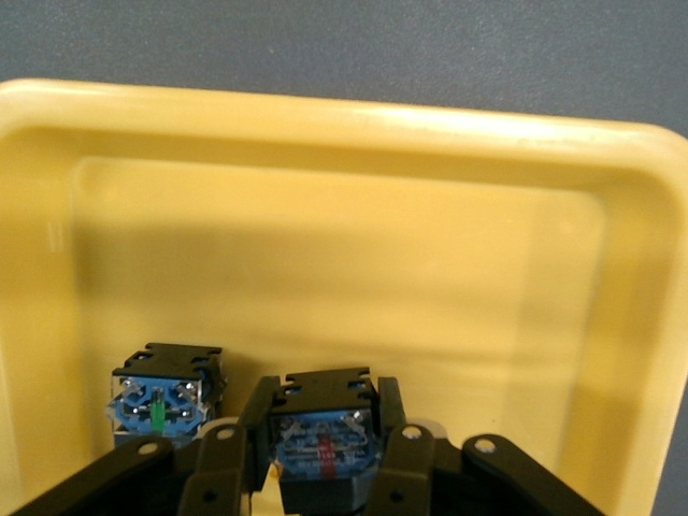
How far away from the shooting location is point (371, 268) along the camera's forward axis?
0.173m

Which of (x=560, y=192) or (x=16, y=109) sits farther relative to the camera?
(x=560, y=192)

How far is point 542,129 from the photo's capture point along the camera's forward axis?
13.5 centimetres

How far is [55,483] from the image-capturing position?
0.176 metres

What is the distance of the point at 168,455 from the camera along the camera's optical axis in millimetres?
111

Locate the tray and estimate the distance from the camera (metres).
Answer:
[258, 312], 0.177 metres

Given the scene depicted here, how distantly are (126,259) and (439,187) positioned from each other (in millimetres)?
132

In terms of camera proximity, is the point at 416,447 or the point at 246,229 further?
the point at 246,229

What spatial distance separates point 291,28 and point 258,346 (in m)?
0.129

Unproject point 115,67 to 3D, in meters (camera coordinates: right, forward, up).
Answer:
(-0.089, 0.159, 0.074)

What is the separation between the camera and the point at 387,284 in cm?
17.4

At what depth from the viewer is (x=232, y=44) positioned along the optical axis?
15.6 centimetres

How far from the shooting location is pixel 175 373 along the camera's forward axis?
15.3 cm

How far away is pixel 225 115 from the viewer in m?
0.134

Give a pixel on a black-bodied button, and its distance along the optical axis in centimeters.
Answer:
[324,425], 13.5 centimeters

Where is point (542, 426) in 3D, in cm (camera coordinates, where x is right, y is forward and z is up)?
(8.9, 18.9, -7.6)

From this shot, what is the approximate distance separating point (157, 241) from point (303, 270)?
0.061m
